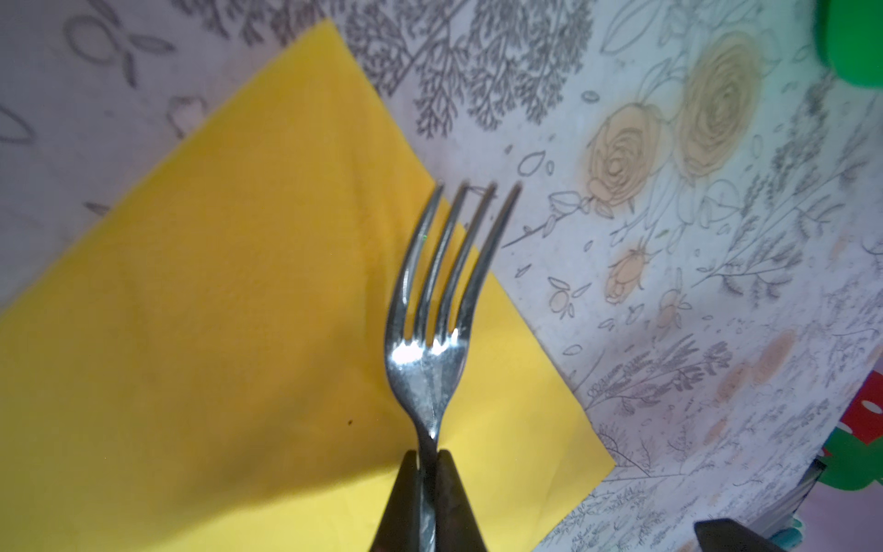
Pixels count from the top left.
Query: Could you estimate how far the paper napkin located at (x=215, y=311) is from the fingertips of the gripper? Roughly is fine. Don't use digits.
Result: seven centimetres
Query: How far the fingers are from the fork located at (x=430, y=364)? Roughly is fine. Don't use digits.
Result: three centimetres
